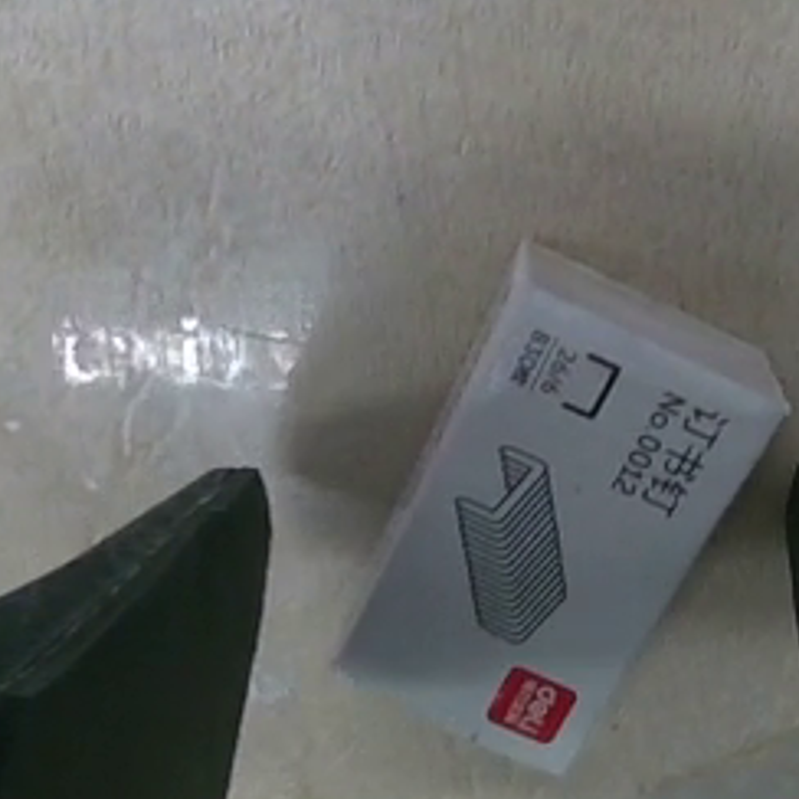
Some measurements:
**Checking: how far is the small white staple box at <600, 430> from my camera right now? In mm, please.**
136

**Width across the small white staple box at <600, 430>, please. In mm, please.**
31

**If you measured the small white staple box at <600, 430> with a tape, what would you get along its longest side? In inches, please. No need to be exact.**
2

